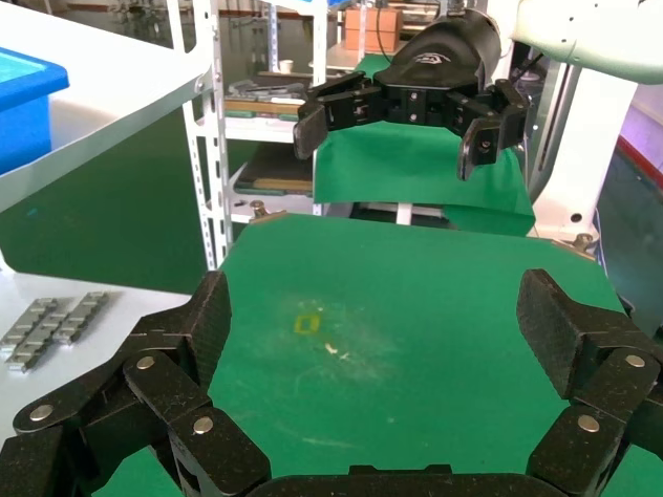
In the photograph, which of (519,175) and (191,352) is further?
(519,175)

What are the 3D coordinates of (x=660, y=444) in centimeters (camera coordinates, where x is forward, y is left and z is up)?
(9.8, -7.3, -4.4)

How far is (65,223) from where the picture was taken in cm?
233.6

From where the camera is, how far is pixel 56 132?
41.0cm

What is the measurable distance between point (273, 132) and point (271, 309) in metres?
1.013

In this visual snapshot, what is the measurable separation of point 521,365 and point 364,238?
0.321 m

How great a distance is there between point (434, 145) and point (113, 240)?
5.408ft

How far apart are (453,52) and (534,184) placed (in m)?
1.700

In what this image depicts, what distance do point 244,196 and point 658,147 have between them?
3.053 meters

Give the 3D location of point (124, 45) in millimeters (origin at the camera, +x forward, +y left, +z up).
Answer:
(546, 246, 241)

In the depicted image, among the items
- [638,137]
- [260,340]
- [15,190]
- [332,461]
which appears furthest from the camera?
[638,137]

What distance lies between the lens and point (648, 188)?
3116 mm

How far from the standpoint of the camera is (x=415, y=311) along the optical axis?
0.618m

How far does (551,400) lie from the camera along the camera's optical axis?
50.1cm

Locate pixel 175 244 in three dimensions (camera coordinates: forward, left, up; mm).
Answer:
(2201, 745, 17)

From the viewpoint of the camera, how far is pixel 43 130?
0.343 m

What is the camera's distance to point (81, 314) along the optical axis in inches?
28.70

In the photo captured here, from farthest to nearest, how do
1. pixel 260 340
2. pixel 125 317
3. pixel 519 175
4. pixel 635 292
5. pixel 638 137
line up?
pixel 638 137, pixel 635 292, pixel 519 175, pixel 125 317, pixel 260 340

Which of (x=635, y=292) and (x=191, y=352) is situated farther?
(x=635, y=292)

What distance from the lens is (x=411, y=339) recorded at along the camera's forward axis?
574 mm

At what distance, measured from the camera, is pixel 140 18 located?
4.537m

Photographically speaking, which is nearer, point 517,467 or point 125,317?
point 517,467

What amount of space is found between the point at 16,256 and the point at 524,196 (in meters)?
2.139
